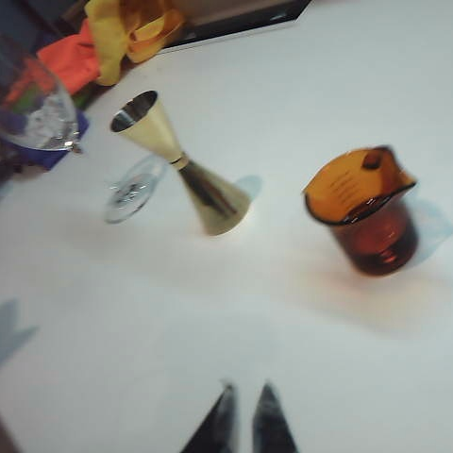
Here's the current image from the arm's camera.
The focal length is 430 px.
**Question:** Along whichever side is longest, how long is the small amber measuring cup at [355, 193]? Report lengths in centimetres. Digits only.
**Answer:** 7.8

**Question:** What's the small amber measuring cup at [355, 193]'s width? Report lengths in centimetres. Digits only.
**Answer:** 5.5

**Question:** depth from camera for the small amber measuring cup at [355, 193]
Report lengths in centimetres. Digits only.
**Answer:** 28.9

